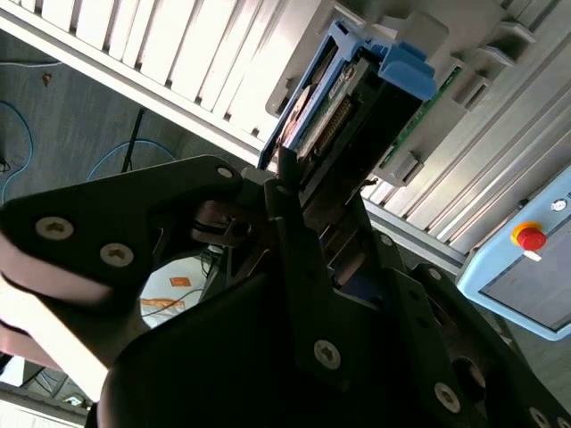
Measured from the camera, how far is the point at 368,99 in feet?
0.405

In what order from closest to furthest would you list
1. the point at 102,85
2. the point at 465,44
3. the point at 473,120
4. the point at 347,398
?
the point at 347,398 < the point at 465,44 < the point at 473,120 < the point at 102,85

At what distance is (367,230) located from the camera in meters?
0.128

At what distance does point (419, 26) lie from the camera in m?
0.247

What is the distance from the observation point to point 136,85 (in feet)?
1.419

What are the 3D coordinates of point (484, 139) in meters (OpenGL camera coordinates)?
(0.244, 0.089, -0.428)

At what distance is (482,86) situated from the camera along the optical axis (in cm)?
37.4

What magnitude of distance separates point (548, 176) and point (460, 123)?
0.142m

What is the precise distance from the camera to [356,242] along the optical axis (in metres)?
0.128

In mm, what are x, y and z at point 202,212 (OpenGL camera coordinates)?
(-24, 0, -104)

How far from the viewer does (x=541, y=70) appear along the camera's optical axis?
15.08 inches

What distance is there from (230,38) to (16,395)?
997 mm

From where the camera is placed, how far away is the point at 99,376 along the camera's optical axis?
6.3cm

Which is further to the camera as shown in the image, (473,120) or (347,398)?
(473,120)

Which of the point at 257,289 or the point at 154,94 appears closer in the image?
the point at 257,289

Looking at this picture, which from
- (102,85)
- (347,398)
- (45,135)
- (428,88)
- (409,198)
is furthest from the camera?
(45,135)

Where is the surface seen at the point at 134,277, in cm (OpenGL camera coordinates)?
(-2.9, -1.3, -6.7)

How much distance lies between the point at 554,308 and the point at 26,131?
5.611ft

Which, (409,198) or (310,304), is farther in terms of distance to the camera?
(409,198)

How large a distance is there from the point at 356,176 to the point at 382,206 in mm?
372

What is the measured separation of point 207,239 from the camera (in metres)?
0.108

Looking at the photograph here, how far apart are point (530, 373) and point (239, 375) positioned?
8.0 centimetres

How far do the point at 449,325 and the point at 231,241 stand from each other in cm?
7.1
